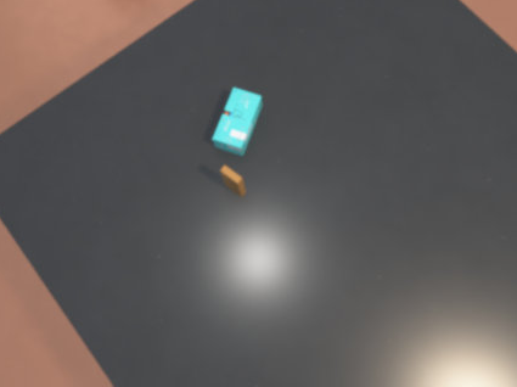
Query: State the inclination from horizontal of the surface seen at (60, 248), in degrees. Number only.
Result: 0
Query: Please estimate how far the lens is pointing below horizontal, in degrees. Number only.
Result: 75
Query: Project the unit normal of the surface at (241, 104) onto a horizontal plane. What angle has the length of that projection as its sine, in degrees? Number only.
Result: 0
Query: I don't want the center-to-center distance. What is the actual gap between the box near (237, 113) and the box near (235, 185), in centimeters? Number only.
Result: 4.6
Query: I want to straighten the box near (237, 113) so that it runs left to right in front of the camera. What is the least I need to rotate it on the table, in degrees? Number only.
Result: 70
